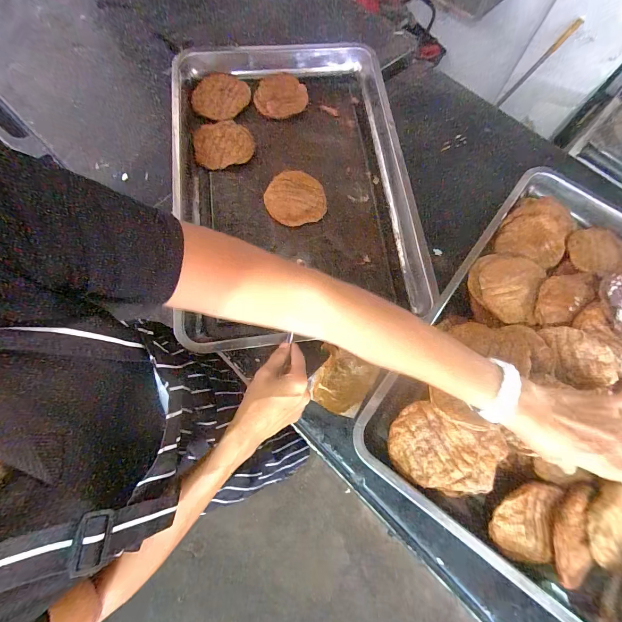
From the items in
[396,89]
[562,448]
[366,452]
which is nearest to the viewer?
[562,448]

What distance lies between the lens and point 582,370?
0.431 meters

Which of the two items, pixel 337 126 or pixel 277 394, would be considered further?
pixel 337 126

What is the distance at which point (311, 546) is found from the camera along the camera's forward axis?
1149mm

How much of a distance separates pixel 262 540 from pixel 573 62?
7.692 feet

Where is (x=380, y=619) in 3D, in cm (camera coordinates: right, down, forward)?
(23.9, 105.6, 109.7)

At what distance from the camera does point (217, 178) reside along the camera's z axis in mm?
576

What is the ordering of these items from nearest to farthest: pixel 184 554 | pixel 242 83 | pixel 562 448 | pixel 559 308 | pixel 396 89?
1. pixel 562 448
2. pixel 559 308
3. pixel 242 83
4. pixel 396 89
5. pixel 184 554

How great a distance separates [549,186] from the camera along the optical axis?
0.569 metres

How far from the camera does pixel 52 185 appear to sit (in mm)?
187

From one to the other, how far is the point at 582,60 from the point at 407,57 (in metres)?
1.287

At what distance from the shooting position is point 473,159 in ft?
2.170

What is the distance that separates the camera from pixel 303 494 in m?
1.196

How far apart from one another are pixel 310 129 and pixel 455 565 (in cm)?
72.5

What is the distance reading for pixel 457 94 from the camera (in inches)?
26.96

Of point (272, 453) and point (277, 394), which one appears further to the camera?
point (272, 453)

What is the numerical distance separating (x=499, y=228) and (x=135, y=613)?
58.98 inches

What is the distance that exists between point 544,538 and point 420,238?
0.456 metres

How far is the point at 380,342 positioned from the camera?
0.286 meters

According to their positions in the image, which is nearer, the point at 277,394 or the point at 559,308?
the point at 277,394

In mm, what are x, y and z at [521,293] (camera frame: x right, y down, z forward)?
(308, -26, 470)

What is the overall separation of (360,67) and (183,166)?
0.404 metres

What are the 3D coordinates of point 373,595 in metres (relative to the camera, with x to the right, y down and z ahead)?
(0.219, 0.990, 1.114)
